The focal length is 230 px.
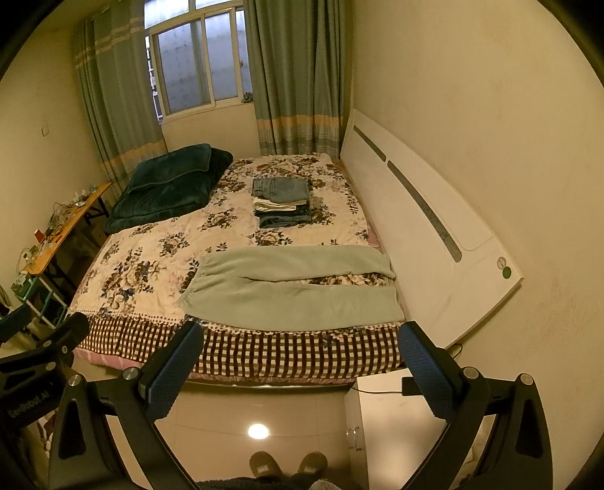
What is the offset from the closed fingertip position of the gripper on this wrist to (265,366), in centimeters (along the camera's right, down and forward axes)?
(-12.9, 35.4, 61.4)

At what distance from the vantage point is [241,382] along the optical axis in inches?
30.90

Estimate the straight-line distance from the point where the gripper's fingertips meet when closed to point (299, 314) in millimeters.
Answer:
798

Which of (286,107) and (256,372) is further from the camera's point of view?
(286,107)

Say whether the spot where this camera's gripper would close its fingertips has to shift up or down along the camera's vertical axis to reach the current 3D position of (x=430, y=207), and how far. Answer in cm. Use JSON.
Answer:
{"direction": "up", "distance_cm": 22.6}

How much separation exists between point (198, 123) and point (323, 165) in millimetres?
1399

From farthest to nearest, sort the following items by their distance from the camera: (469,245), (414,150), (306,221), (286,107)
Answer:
(286,107), (306,221), (414,150), (469,245)

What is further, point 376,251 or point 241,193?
point 241,193

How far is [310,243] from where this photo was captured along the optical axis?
1.200 m

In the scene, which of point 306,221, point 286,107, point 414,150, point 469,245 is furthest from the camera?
point 286,107

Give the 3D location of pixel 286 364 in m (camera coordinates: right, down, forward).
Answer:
(-0.052, 0.380, 0.747)

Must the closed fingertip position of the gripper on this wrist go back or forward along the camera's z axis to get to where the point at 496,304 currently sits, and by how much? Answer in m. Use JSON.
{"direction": "forward", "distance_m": 0.338}

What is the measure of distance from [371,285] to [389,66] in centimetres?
128.9

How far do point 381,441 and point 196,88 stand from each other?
3.004 meters

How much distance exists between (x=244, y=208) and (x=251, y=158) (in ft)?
2.755

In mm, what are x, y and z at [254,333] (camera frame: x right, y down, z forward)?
(-180, 297, 845)

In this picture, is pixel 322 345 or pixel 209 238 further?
pixel 209 238

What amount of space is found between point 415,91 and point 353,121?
3.264 ft

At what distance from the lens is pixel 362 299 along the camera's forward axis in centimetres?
94.4

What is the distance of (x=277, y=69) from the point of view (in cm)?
158.3

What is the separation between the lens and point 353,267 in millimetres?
1058

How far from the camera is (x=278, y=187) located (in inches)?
50.43

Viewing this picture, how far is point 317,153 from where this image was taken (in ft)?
6.687

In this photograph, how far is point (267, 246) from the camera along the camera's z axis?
45.73 inches

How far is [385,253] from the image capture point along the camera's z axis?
3.784 ft

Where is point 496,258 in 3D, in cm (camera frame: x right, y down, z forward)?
(54.0, 1.0, 48.1)

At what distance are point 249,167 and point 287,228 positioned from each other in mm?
921
